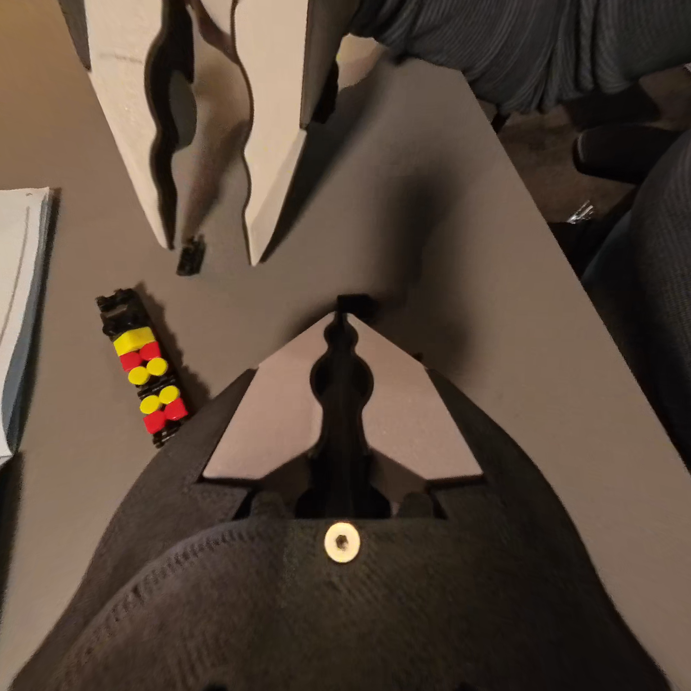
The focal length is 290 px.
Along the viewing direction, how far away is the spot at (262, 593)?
Depth: 4.4 centimeters.

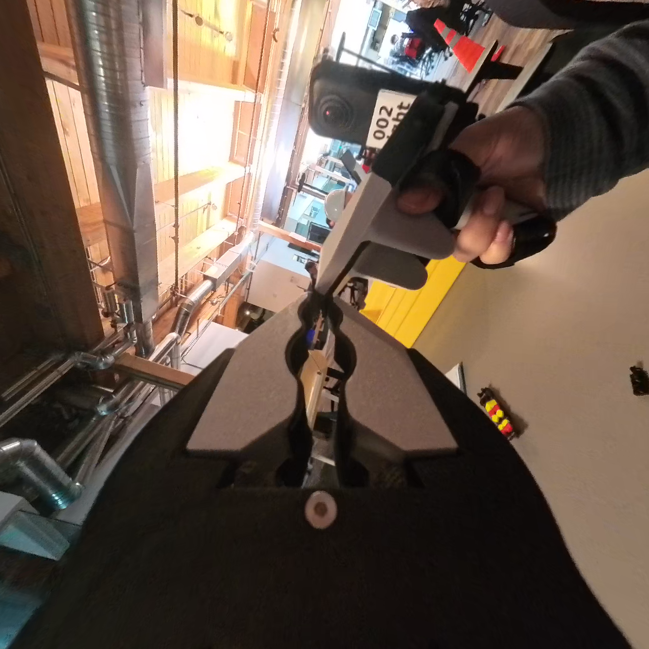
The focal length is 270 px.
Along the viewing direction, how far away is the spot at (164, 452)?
Depth: 6.3 centimeters.

